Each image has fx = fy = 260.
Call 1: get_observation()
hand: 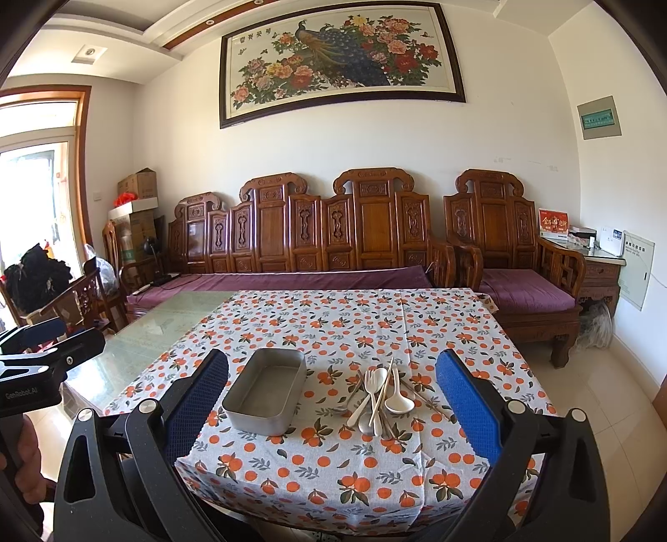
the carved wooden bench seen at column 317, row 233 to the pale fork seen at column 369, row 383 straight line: 1.28 metres
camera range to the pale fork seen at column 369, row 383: 0.51 metres
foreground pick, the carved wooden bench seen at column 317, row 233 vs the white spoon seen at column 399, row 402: The white spoon
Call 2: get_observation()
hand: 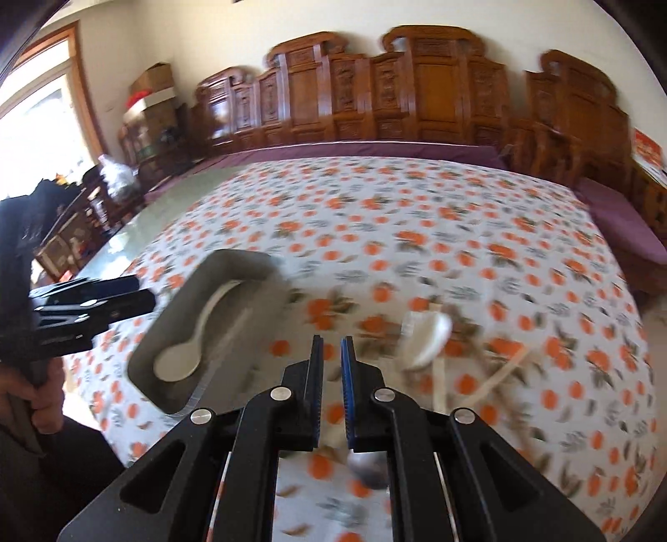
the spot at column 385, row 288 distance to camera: 0.30 metres
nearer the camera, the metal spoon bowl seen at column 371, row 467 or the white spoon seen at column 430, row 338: The metal spoon bowl
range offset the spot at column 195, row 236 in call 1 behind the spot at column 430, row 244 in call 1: 0.39 metres
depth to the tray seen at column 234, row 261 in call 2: 0.33 metres
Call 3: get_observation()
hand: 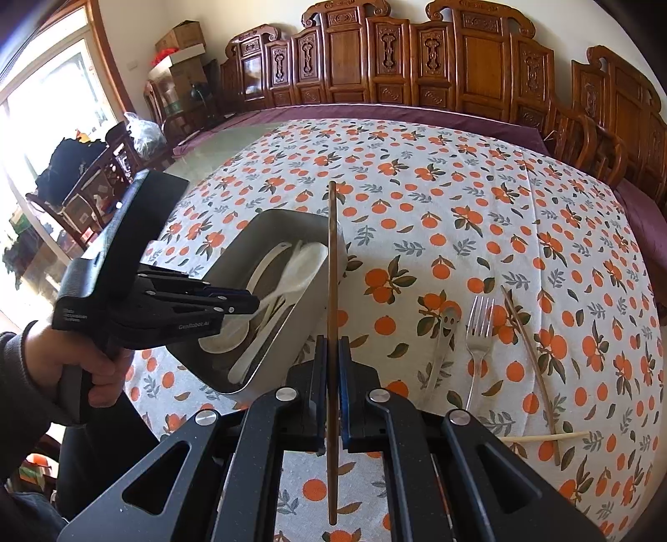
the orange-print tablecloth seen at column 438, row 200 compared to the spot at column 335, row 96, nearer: The orange-print tablecloth seen at column 438, row 200
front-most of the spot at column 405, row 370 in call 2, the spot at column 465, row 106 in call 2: The spot at column 405, row 370 in call 2
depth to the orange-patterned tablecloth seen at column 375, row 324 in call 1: 0.74 metres
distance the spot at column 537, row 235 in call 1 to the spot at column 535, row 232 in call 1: 0.03 metres
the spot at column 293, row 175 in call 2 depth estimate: 0.61 metres
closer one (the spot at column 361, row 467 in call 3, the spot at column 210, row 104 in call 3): The spot at column 361, row 467 in call 3
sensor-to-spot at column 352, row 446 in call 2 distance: 0.06 metres
